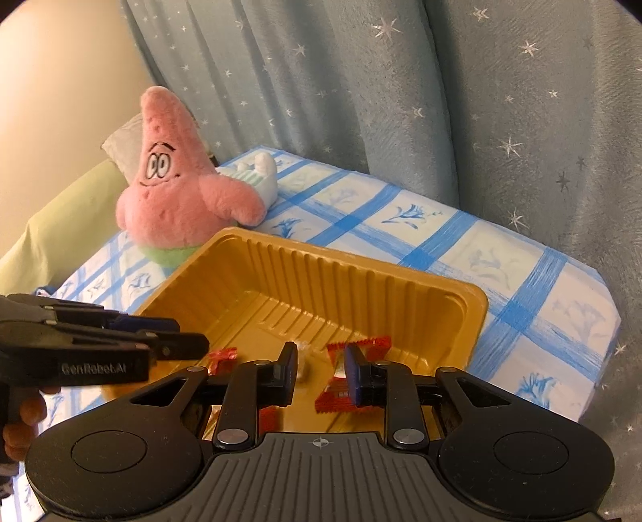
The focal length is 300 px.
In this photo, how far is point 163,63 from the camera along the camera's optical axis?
98.3cm

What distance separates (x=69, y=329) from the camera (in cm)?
11.3

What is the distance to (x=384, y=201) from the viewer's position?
1.282ft

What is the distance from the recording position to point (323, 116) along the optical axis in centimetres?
56.1

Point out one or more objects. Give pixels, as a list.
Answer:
- red packet (341, 378)

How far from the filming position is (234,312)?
0.32 meters

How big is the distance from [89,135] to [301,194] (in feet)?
4.61

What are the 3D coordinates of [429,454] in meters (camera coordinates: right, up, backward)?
(0.023, -0.038, -0.053)

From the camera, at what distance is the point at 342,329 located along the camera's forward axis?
26.1 cm

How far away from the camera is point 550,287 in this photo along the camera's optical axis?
0.730 ft

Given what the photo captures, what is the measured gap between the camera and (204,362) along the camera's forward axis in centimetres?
27.1

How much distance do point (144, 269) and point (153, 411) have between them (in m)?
0.46

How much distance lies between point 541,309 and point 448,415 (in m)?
0.21

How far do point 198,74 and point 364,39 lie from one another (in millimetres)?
845

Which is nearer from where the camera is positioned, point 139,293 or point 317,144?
point 139,293

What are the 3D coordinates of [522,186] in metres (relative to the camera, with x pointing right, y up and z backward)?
(0.269, 0.122, -0.320)

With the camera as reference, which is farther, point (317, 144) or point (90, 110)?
point (90, 110)

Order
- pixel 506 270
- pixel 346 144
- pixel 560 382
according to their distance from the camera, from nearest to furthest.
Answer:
pixel 560 382 < pixel 506 270 < pixel 346 144
